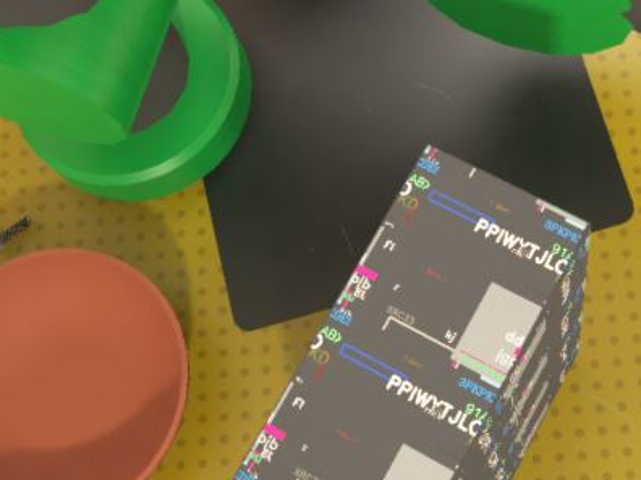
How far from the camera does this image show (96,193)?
2.136ft

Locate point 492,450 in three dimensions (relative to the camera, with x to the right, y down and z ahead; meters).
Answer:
(0.063, 0.077, 0.435)

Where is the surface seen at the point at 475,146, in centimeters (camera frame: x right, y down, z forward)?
(8.3, -5.0, 63.3)

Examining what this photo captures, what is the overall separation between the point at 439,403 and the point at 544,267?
5.6cm

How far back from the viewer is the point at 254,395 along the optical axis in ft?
2.03

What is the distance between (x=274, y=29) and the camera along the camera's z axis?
0.68 m

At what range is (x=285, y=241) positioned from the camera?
0.64 m

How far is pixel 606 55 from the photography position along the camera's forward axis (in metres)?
0.64

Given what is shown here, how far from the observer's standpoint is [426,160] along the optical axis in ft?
1.32

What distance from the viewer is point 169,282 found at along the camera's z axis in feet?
2.11

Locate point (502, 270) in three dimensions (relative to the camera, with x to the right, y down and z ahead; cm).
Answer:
(6.0, 1.0, 38.7)

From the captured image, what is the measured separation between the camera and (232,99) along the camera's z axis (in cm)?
63.2

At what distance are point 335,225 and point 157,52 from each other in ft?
0.43

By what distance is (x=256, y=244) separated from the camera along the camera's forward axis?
64.0cm

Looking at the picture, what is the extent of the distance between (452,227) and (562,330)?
9.7cm

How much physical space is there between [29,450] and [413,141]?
9.99 inches
